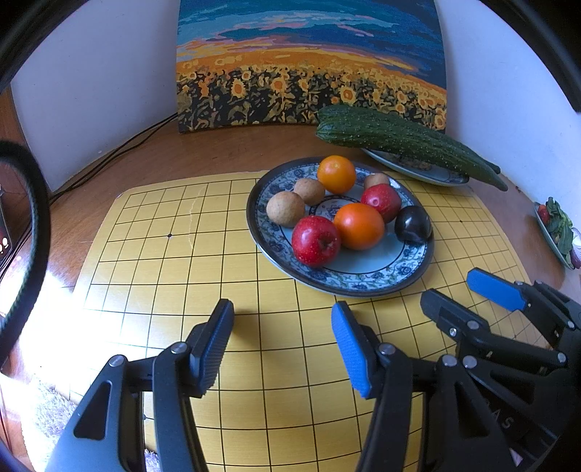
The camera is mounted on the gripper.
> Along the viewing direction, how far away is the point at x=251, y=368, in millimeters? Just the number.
106
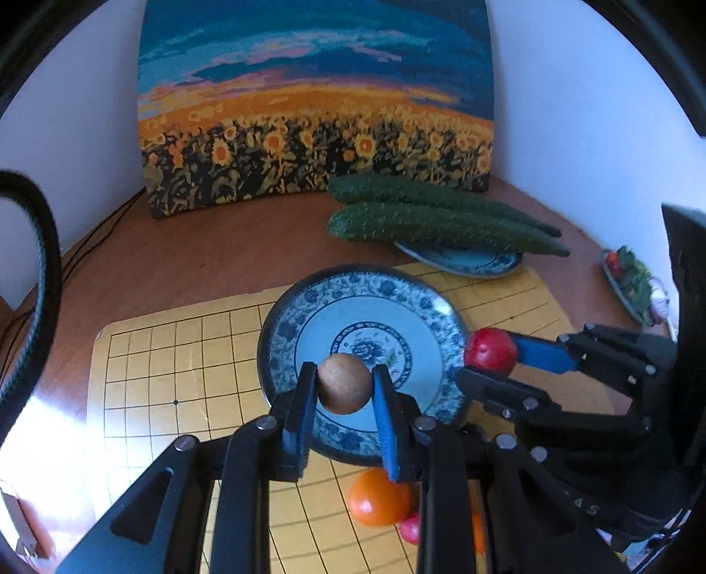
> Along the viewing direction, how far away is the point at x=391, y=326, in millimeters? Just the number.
197
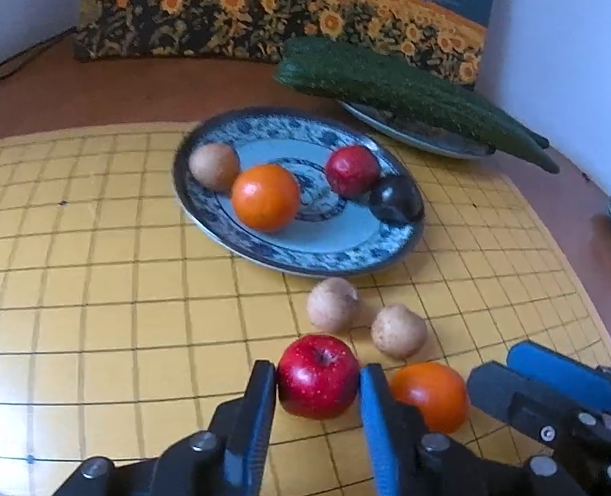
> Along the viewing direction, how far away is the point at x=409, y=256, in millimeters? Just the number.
206
